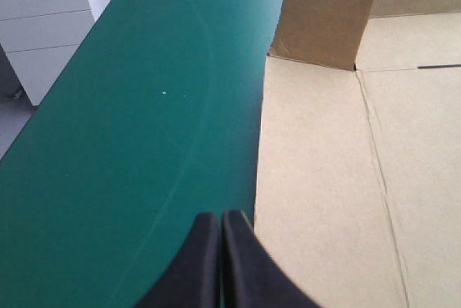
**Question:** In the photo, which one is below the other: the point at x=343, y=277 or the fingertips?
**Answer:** The point at x=343, y=277

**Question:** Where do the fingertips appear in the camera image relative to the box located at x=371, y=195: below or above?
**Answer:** Below

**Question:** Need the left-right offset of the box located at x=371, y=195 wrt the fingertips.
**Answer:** Right: 0.124 meters

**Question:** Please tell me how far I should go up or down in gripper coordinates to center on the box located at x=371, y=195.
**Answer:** Down: 0.090 meters

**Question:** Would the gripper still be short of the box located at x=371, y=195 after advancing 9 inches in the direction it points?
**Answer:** Nope

